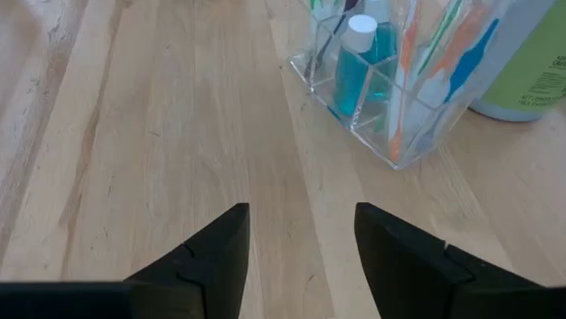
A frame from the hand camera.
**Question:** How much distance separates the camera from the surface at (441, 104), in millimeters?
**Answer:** It's about 249 millimeters away.

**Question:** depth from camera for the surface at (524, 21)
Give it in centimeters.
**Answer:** It's 26.3 centimeters away.

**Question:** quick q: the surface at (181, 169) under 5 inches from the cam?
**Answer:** No

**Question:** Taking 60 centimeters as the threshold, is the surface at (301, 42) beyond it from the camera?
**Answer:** No

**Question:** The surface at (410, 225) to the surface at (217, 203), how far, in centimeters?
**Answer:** I'd say 20.1 centimeters.

